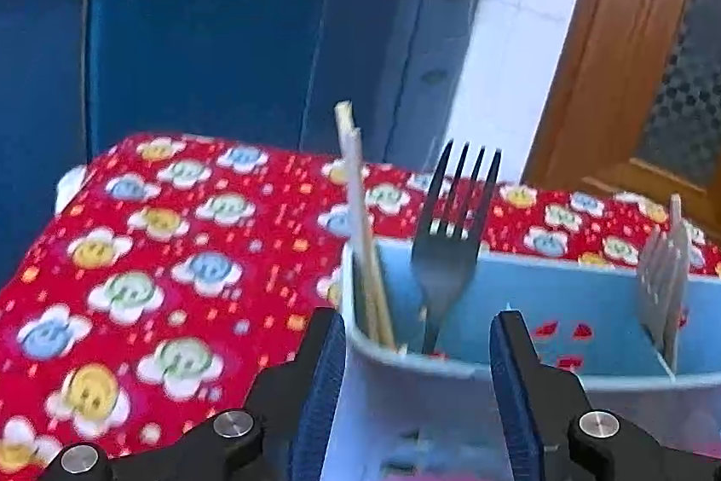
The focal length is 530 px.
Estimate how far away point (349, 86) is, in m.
1.100
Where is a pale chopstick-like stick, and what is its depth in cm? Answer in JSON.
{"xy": [350, 140], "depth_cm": 16.4}
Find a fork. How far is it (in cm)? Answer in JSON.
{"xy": [445, 248], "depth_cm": 18.2}
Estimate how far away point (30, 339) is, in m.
0.203
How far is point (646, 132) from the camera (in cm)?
143.7
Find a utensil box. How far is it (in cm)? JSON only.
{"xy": [417, 463], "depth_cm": 14.8}
